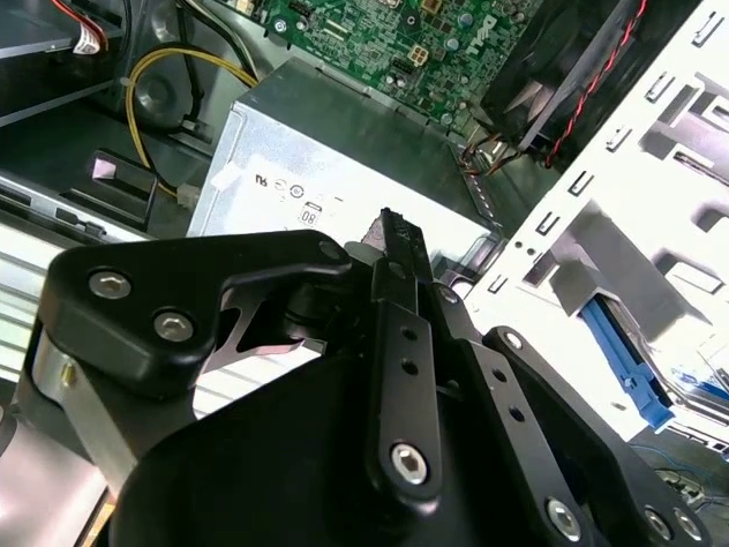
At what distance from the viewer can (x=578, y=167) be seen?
0.19m

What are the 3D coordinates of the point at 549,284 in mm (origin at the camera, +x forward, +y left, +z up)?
(424, -172, -10)

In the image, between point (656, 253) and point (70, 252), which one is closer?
point (70, 252)

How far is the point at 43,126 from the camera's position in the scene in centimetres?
28.2

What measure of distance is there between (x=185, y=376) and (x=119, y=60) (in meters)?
0.33

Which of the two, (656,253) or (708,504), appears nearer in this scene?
(656,253)

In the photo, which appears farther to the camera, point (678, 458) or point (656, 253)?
point (678, 458)

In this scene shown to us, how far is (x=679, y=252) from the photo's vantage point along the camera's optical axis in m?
0.39

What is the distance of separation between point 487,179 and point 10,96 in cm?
26.9

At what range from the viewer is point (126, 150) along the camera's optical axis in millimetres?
308

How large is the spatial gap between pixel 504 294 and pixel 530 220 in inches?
1.60

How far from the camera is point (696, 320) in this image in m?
0.26

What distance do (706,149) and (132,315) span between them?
16.39 inches

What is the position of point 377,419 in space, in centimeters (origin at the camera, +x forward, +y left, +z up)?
(6.7, -0.2, -2.1)

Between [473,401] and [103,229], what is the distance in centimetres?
20.2

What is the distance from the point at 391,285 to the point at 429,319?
13mm

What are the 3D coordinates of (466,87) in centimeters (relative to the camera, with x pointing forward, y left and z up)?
(31.8, -7.2, 13.0)

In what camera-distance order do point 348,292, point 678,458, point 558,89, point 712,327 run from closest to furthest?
point 348,292 → point 558,89 → point 712,327 → point 678,458

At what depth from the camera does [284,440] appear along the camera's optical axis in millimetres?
67

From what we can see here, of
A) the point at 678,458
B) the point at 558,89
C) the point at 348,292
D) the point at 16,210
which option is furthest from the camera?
the point at 678,458

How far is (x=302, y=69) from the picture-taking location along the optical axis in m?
0.31

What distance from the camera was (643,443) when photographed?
178.6cm

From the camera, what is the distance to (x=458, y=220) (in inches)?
8.66
